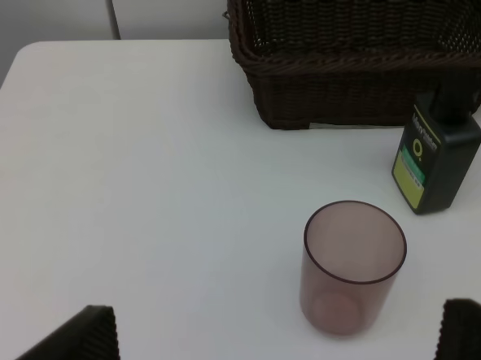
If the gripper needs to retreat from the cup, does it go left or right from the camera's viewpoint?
left
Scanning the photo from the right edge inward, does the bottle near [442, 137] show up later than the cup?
no
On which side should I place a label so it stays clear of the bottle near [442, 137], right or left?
left
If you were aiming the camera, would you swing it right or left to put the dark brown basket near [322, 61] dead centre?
right
